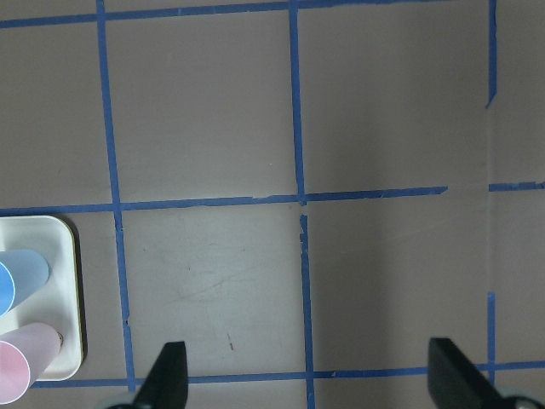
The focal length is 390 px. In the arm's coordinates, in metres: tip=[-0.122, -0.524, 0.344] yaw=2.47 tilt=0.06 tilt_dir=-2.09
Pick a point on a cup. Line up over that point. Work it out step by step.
Cup: at (31, 347)
Spot straight below the gripper: (289, 235)
Gap right in the image ≈ -0.306 m
Gap up in the image ≈ -0.118 m
Image right, in the arm's axes = (cos(yaw), sin(yaw)) = (cos(2.47), sin(2.47)) = (-0.783, 0.622)
Image up, in the arm's axes = (-sin(yaw), cos(yaw)) = (-0.622, -0.783)
Move = gap right × image right + gap up × image up = -0.306 × (-0.783, 0.622) + (-0.118) × (-0.622, -0.783) = (0.313, -0.098) m
Target = tip + move = (-0.122, -0.524) + (0.313, -0.098) = (0.191, -0.622) m
Length of the move = √(0.313² + (-0.098)²) = 0.328 m
Lined up before the move (within 0.02 m)? 0.328 ≥ 0.02, so no
